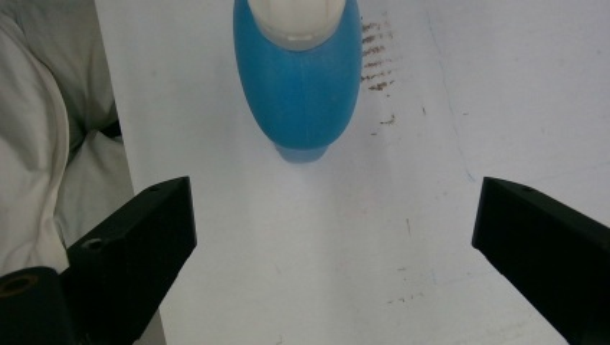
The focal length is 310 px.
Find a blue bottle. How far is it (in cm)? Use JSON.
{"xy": [299, 69], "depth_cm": 11.6}
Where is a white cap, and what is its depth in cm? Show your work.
Pixel: (297, 23)
Endpoints: (258, 25), (337, 25)
Span in pixels = 337 - 258 = 79 px
Real span ≈ 2.6 cm
Distance = focal length × real span / span in pixels = 310 × 2.6 / 79 = 10.2 cm
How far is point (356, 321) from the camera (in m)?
0.283
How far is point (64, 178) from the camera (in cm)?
40.2
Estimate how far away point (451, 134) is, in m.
0.288
